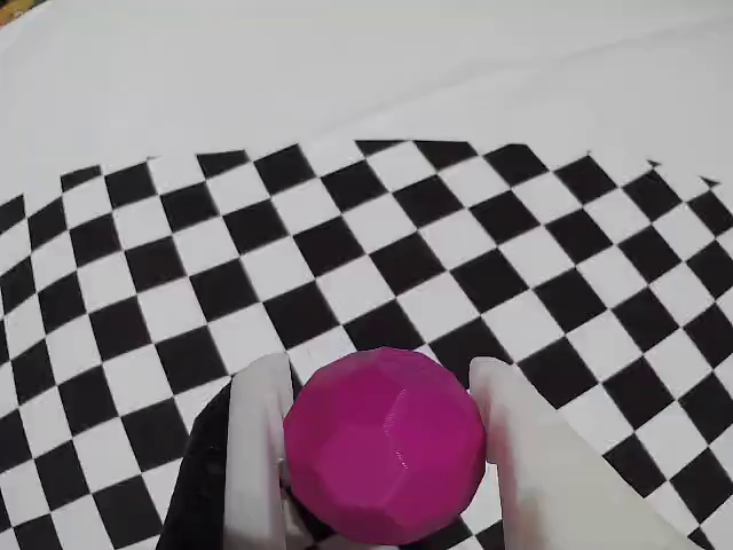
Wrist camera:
true distance the point at (x=228, y=285) to the point at (x=633, y=196) (cm):
16
true distance the point at (x=284, y=212) to the point at (x=614, y=252) (cm):
12
true distance the point at (x=581, y=248) to the point at (x=20, y=450) (cm):
21
the point at (x=284, y=212) depth (from camera) (cm):
22
sensor-to-point at (x=614, y=252) distance (cm):
22
